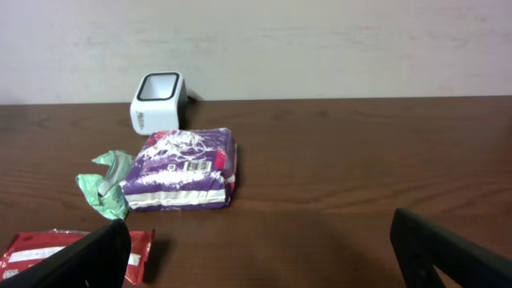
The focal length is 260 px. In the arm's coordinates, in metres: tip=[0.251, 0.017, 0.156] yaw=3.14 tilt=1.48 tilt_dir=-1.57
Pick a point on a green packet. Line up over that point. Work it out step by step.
Green packet: pixel (100, 187)
Where the gripper would land: below the picture
Error right in the picture ≈ -0.187 m
Error up in the picture ≈ 0.173 m
Picture right, in the arm's axes = (cos(yaw), sin(yaw)) = (cos(3.14), sin(3.14)) = (-1.000, 0.002)
Picture up, in the arm's axes = (-sin(yaw), cos(yaw)) = (-0.002, -1.000)
Move = error right * picture right + error up * picture up = -0.187 * (-1.000, 0.002) + 0.173 * (-0.002, -1.000) = (0.187, -0.173) m
Target = tip + move = (0.251, 0.017) + (0.187, -0.173) = (0.438, -0.156) m
Distance to move = sqrt(0.187^2 + (-0.173)^2) = 0.255 m
Lined up before moving (within 0.02 m)? 0.255 >= 0.02, so no
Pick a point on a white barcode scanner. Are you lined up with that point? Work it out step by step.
White barcode scanner: pixel (158, 103)
Where the gripper would land: below the picture
Error right in the picture ≈ -0.178 m
Error up in the picture ≈ 0.378 m
Picture right, in the arm's axes = (cos(yaw), sin(yaw)) = (cos(3.14), sin(3.14)) = (-1.000, 0.002)
Picture up, in the arm's axes = (-sin(yaw), cos(yaw)) = (-0.002, -1.000)
Move = error right * picture right + error up * picture up = -0.178 * (-1.000, 0.002) + 0.378 * (-0.002, -1.000) = (0.177, -0.378) m
Target = tip + move = (0.251, 0.017) + (0.177, -0.378) = (0.428, -0.361) m
Distance to move = sqrt(0.177^2 + (-0.378)^2) = 0.417 m
Lined up (within 0.02 m)? 0.417 >= 0.02, so no
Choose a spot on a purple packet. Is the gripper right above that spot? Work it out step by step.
Purple packet: pixel (180, 177)
Where the gripper would land: below the picture
Error right in the picture ≈ -0.090 m
Error up in the picture ≈ 0.177 m
Picture right, in the arm's axes = (cos(yaw), sin(yaw)) = (cos(3.14), sin(3.14)) = (-1.000, 0.002)
Picture up, in the arm's axes = (-sin(yaw), cos(yaw)) = (-0.002, -1.000)
Move = error right * picture right + error up * picture up = -0.090 * (-1.000, 0.002) + 0.177 * (-0.002, -1.000) = (0.090, -0.177) m
Target = tip + move = (0.251, 0.017) + (0.090, -0.177) = (0.341, -0.160) m
Distance to move = sqrt(0.090^2 + (-0.177)^2) = 0.199 m
Lined up (within 0.02 m)? 0.199 >= 0.02, so no
